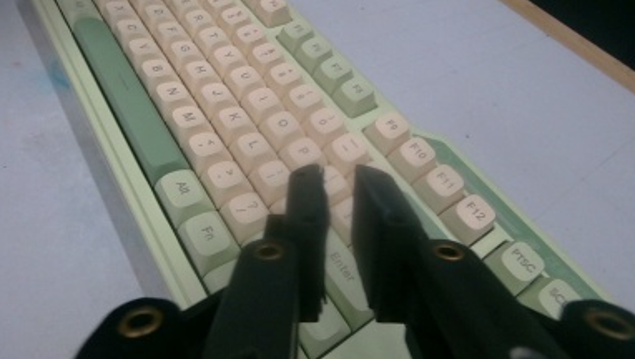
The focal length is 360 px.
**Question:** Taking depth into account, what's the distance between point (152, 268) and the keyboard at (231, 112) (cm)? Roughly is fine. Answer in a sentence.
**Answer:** In the real scene, point (152, 268) and the keyboard at (231, 112) are separated by 8 centimetres, point to point.

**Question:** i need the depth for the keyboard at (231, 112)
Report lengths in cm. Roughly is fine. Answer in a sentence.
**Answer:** The distance between the lens and the keyboard at (231, 112) is 18 centimetres.

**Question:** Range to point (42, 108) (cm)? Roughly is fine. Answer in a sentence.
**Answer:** Point (42, 108) sits 19 centimetres from the camera.

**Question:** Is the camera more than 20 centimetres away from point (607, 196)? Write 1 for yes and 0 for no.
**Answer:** 1

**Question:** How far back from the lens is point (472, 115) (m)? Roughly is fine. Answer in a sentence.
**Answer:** Point (472, 115) has a depth from the camera of 0.26 metres.

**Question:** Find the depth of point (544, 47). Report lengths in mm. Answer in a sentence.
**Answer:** Point (544, 47) appears at a camera distance of 349 millimetres.

